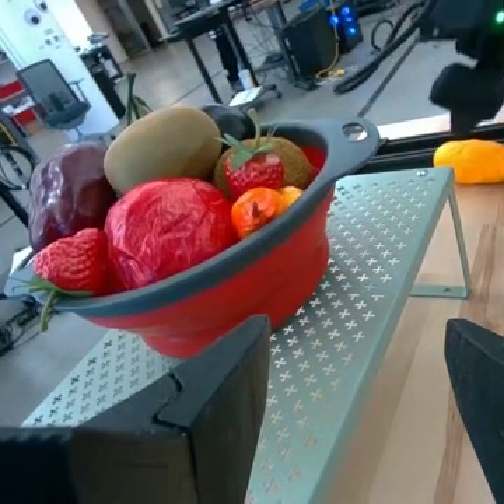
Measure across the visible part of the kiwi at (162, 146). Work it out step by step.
Actual span ≈ 6.7 cm
Opposite edges: (103, 157), (222, 137)
Span in the image = √((222 − 103)² + (157 − 137)²) = 121 px
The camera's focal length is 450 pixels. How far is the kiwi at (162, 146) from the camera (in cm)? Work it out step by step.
Depth = focal length × actual span / span in the image = 450 × 6.7 / 121 = 24.9 cm
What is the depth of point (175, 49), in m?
5.426
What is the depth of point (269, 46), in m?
4.479
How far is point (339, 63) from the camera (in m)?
4.269
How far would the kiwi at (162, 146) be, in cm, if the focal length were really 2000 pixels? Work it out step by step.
Depth = focal length × actual span / span in the image = 2000 × 6.7 / 121 = 110.7 cm
